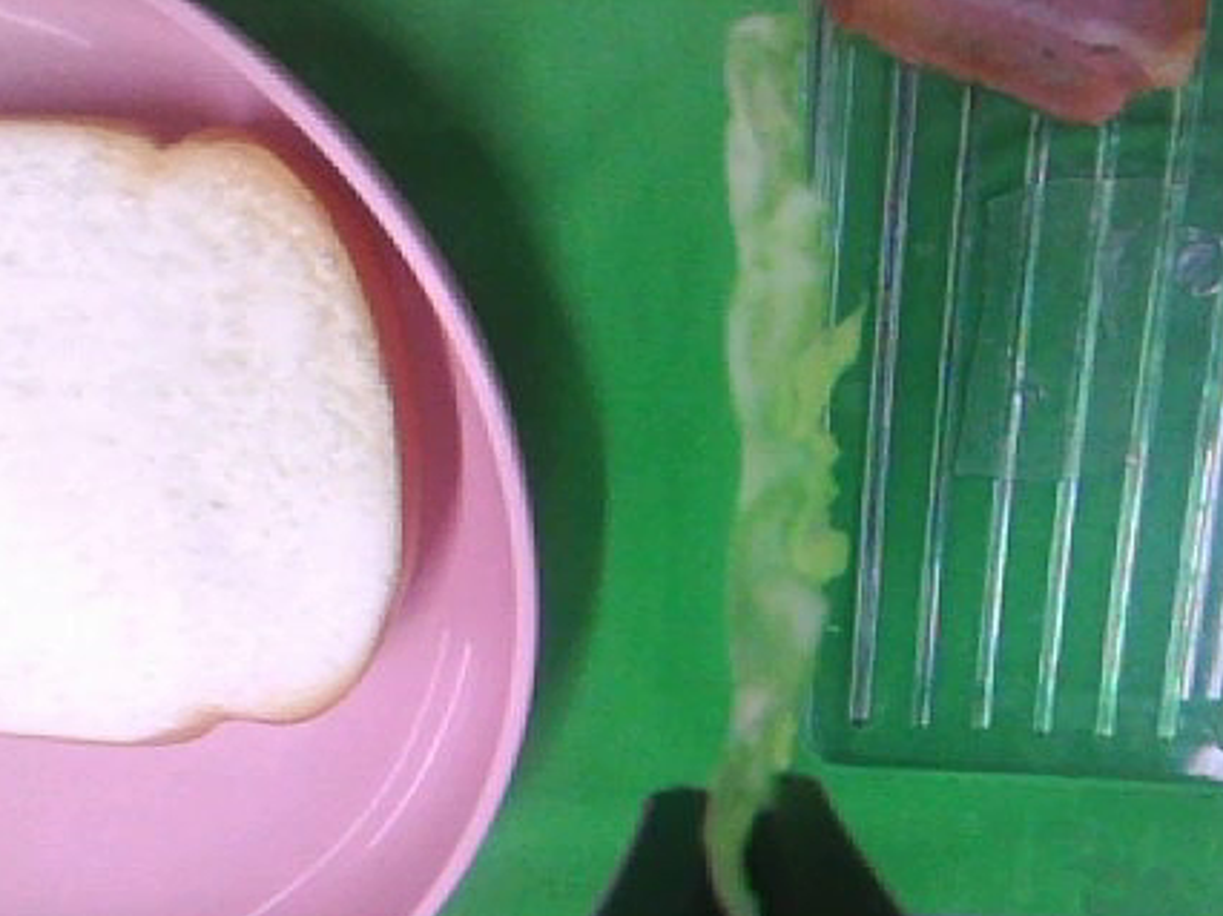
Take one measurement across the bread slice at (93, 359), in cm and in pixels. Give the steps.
True size ≈ 9.9 cm
Edges: (93, 124), (93, 739)
Size in pixels = 739 − 124 = 615 px
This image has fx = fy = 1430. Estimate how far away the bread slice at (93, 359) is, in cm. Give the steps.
Depth = focal length × true size ÷ size in pixels = 1430 × 9.9 ÷ 615 = 23.0 cm
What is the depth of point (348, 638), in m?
0.23
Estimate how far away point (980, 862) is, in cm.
27.6
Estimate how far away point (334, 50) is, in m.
0.23
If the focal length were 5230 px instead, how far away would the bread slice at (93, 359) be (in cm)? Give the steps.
Depth = focal length × true size ÷ size in pixels = 5230 × 9.9 ÷ 615 = 84.2 cm
